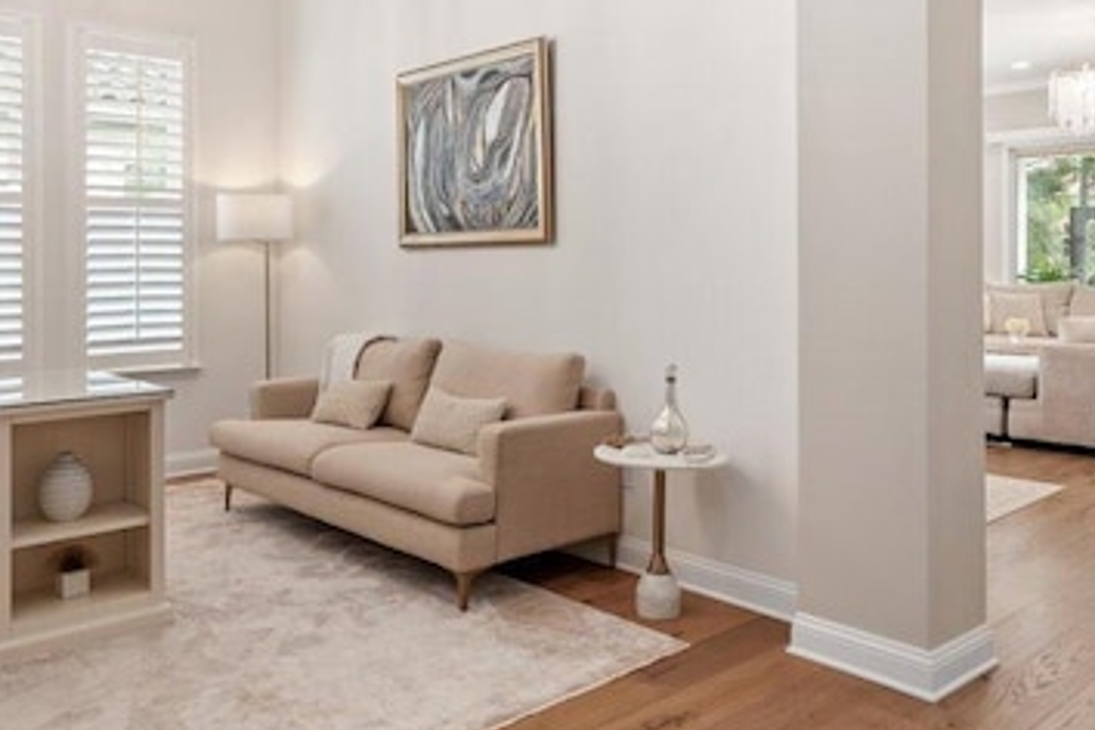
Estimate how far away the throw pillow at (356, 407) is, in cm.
460.2
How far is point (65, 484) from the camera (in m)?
3.297
